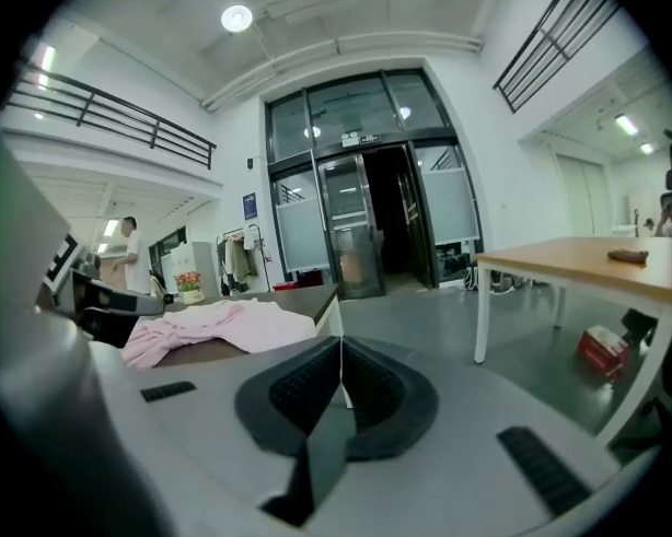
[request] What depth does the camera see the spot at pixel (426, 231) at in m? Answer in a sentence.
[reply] Measured from the camera, the spot at pixel (426, 231) is 2.34 metres away.
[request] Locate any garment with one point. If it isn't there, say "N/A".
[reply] (223, 325)
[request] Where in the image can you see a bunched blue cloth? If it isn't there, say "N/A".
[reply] N/A
